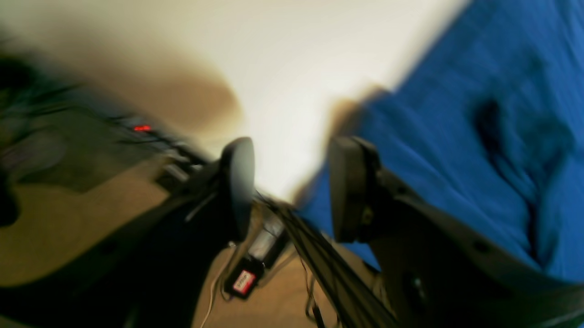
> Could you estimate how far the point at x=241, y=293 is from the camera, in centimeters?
87.8
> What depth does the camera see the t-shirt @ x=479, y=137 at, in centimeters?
20.8
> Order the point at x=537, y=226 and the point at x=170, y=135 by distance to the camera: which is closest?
point at x=170, y=135
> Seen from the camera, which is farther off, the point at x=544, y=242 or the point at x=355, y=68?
point at x=544, y=242
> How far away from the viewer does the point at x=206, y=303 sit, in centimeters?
95.7
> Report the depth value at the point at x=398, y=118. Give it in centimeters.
18.3
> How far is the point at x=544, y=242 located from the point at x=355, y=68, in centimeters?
26.6
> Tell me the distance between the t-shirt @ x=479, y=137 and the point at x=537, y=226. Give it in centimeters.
12.3
